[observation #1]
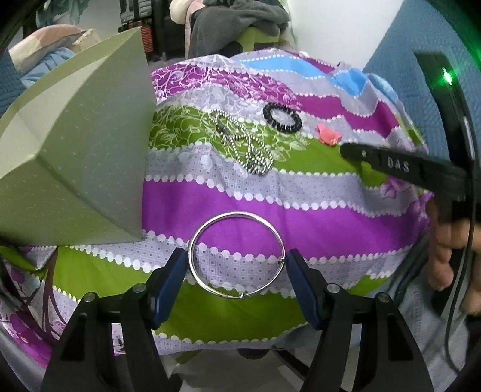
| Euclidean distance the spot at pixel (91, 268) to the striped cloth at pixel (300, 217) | 0.18 m. |
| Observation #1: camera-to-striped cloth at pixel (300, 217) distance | 0.15 m. |
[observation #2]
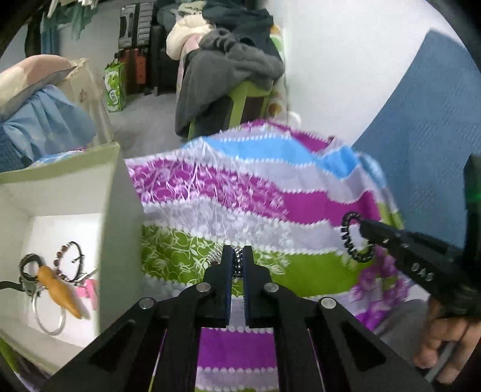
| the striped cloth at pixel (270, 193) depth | 0.28 m. |
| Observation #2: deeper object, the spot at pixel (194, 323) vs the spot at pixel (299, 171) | The spot at pixel (299, 171). |
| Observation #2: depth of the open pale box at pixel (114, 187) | 0.11 m. |
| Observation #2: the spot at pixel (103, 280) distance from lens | 0.08 m. |
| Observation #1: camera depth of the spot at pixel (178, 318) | 0.11 m. |
